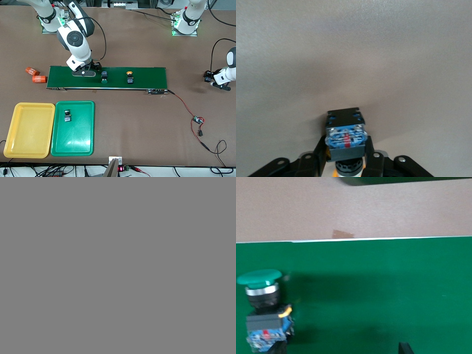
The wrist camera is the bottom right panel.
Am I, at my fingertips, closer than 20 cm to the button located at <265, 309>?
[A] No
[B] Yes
B
